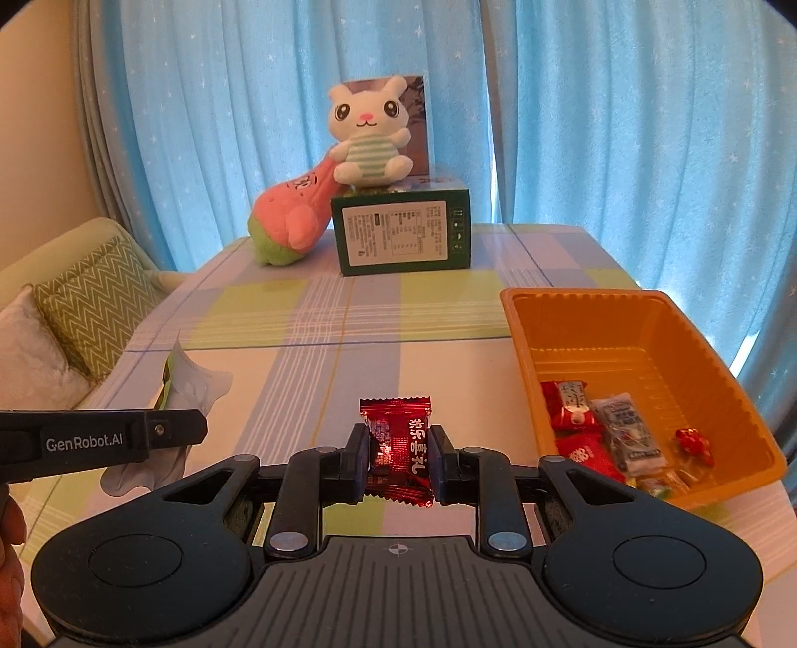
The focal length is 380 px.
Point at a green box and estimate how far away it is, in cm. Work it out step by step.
Location: (416, 219)
Opposite edges: (334, 227), (470, 219)
Size in pixels = √((470 − 334)² + (227 − 219)²) = 136 px
Actual size ≈ 20.5 cm
Distance = focal length × actual size / size in pixels = 380 × 20.5 / 136 = 57.3 cm
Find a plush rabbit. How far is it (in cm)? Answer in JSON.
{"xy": [369, 120], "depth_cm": 47.9}
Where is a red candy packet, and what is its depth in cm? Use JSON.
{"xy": [566, 399], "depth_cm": 29.9}
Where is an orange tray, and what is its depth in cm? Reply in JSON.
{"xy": [615, 340], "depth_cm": 38.5}
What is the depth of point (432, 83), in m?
0.65
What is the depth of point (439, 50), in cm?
57.9
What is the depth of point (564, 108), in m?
0.64
